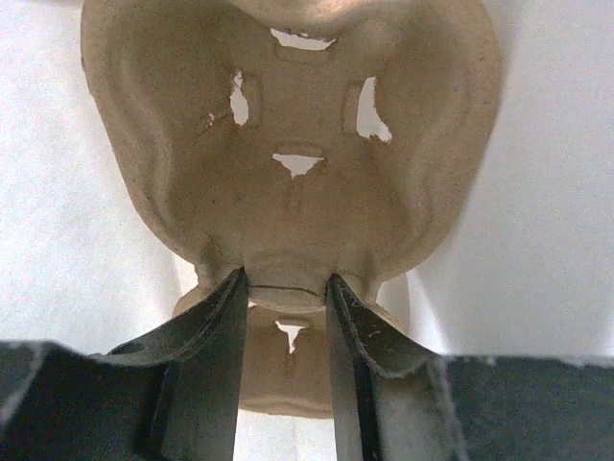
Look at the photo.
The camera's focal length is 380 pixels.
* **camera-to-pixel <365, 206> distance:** 0.143 m.
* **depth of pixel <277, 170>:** 0.148 m.
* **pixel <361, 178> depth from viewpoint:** 0.147 m.
